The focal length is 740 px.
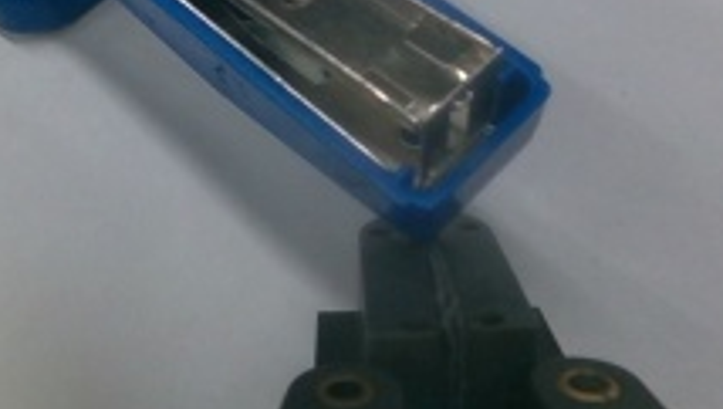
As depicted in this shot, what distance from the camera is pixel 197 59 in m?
0.113

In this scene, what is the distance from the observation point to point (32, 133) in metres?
0.123

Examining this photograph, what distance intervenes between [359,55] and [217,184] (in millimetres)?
36

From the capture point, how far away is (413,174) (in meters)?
0.094

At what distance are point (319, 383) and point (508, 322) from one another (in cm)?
2.1

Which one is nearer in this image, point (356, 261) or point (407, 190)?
point (407, 190)

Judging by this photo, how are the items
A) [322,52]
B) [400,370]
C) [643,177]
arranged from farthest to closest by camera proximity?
1. [643,177]
2. [322,52]
3. [400,370]

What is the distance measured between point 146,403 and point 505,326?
57mm

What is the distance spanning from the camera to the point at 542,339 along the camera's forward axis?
7.7 cm

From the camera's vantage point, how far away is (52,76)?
12.8 cm

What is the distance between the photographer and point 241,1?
3.93 inches

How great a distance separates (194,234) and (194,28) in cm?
3.3

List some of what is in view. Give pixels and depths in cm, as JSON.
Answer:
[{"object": "empty metal rail", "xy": [315, 8], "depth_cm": 9.8}]

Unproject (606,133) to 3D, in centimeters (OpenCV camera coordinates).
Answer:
(4.0, -1.1, 12.0)

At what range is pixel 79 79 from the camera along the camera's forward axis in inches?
5.00

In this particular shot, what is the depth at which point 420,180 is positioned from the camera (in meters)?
0.094

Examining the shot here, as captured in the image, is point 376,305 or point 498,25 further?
point 498,25

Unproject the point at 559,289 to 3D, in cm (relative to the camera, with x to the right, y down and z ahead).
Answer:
(3.0, 1.3, 11.0)
